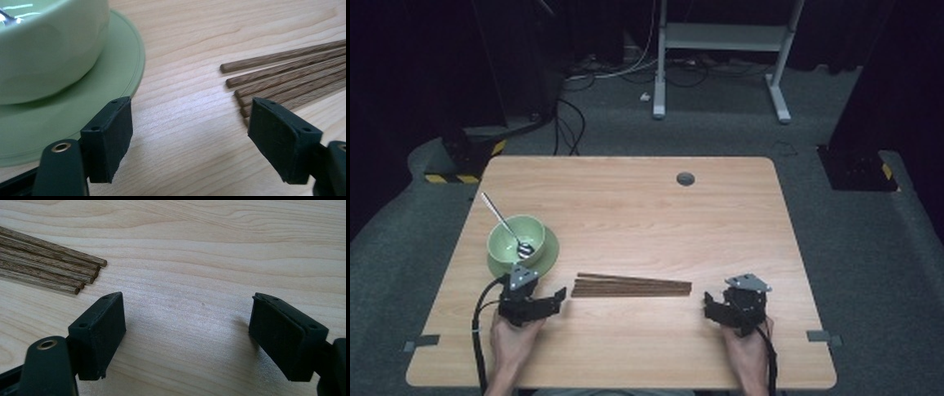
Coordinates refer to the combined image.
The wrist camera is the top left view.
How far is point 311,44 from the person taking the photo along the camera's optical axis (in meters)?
0.17

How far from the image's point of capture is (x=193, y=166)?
107mm

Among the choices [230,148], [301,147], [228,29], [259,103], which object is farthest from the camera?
[228,29]

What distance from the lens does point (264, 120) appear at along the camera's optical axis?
83 millimetres

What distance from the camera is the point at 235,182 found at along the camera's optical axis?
0.341ft

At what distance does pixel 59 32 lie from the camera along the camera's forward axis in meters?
0.07

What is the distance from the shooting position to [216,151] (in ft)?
0.37

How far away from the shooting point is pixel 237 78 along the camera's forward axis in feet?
0.46

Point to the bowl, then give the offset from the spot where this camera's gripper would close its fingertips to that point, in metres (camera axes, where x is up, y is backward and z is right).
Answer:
[45, 45], offset (0.029, 0.042, -0.062)

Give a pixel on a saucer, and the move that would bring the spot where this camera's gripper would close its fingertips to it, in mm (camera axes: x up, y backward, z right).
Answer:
(123, 61), offset (36, -27, -50)

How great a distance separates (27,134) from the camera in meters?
0.11

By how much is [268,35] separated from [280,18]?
0.04 meters

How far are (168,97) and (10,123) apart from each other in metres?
0.10

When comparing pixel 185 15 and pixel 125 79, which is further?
pixel 185 15

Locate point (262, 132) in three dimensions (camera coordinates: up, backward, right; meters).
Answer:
(-0.016, -0.083, 0.042)

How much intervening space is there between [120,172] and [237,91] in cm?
9.7

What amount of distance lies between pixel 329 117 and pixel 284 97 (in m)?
0.04

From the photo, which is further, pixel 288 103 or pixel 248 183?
pixel 288 103

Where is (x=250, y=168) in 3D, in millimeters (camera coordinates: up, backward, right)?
(-43, -108, 47)
